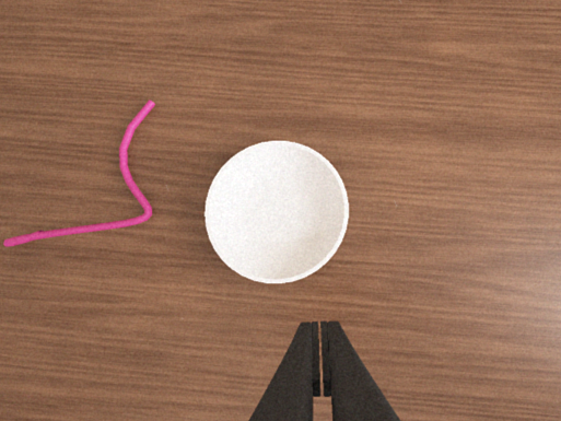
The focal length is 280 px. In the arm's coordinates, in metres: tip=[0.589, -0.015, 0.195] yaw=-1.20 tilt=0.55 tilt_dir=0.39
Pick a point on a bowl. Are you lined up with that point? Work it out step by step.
Bowl: at (277, 212)
Spot straight below the gripper: (319, 284)
Gap right in the picture: about -0.034 m
Gap up in the picture: about 0.062 m
Picture right, in the arm's axes = (cos(yaw), sin(yaw)) = (cos(-1.20), sin(-1.20)) = (0.362, -0.932)
Picture up, in the arm's axes = (-sin(yaw), cos(yaw)) = (0.932, 0.362)
Move = gap right * picture right + gap up * picture up = -0.034 * (0.362, -0.932) + 0.062 * (0.932, 0.362) = (0.045, 0.054) m
New position = tip + move = (0.589, -0.015) + (0.045, 0.054) = (0.634, 0.039) m
Distance to move = sqrt(0.045^2 + 0.054^2) = 0.070 m
Lined up (within 0.02 m)? 0.070 >= 0.02, so no
